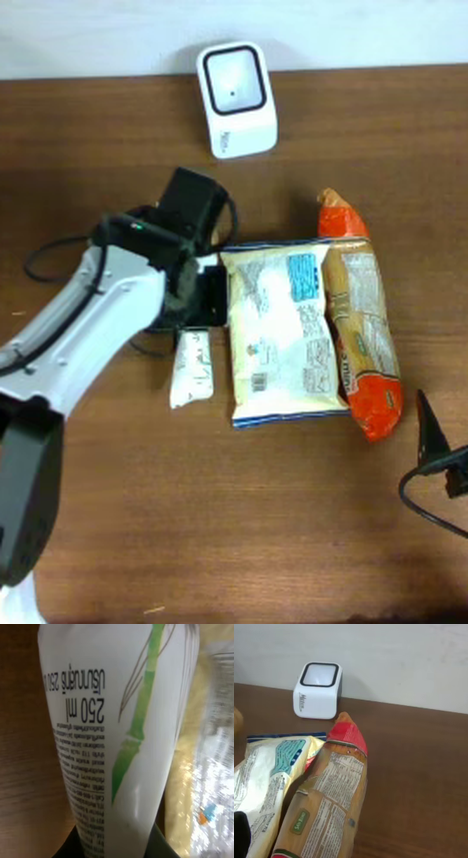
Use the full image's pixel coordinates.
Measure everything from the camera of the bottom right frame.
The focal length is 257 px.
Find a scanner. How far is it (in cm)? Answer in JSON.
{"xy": [317, 688], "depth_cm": 52.9}
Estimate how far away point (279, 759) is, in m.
0.305
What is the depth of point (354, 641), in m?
0.595
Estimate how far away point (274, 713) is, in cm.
55.9
